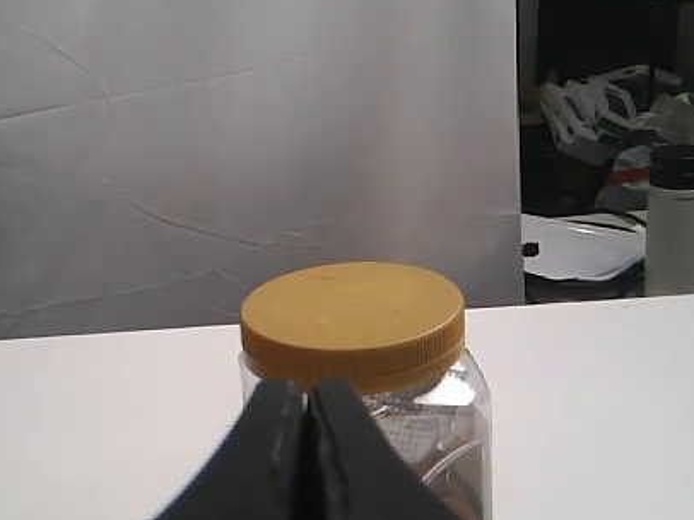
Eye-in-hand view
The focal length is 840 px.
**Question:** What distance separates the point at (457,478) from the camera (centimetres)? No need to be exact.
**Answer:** About 34 centimetres

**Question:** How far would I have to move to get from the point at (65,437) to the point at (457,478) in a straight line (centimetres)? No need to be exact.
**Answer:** About 33 centimetres

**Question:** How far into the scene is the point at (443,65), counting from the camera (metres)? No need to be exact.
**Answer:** About 0.95 metres

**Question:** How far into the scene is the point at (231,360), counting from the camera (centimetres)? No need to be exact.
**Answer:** About 67 centimetres

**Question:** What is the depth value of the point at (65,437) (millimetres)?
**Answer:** About 569 millimetres

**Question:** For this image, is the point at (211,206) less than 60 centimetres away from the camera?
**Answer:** No

